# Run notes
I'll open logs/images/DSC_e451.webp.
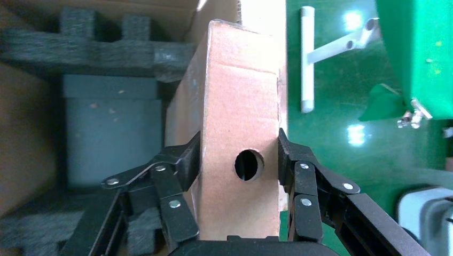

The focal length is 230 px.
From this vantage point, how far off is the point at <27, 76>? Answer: 14.5 inches.
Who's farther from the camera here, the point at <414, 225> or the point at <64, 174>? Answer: The point at <414, 225>, I'd say.
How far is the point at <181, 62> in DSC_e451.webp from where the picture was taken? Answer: That's 14.2 inches.
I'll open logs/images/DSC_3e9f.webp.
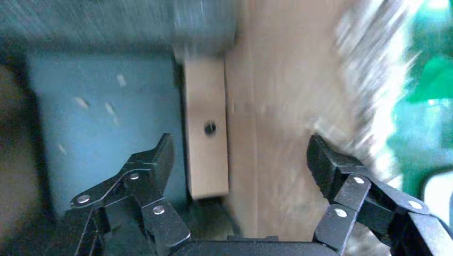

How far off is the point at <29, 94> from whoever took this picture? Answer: Estimated at 10.9 inches.
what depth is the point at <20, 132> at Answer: It's roughly 10.8 inches from the lens.
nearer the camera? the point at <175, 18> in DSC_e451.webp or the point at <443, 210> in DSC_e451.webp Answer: the point at <175, 18> in DSC_e451.webp
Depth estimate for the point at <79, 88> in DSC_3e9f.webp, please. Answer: I'd say 11.3 inches.
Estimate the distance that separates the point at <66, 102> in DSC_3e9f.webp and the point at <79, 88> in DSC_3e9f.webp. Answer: Estimated: 1.0 inches.
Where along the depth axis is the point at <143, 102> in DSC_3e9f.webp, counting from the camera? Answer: Its depth is about 12.2 inches.
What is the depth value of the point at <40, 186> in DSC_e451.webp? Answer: 15.6 inches from the camera.
